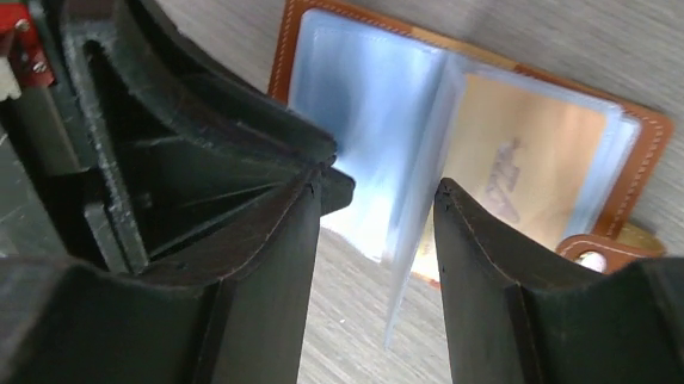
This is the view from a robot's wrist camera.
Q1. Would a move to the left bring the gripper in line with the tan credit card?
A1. No.

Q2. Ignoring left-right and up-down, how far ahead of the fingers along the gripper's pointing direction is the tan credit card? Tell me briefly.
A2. 27 millimeters in the pointing direction.

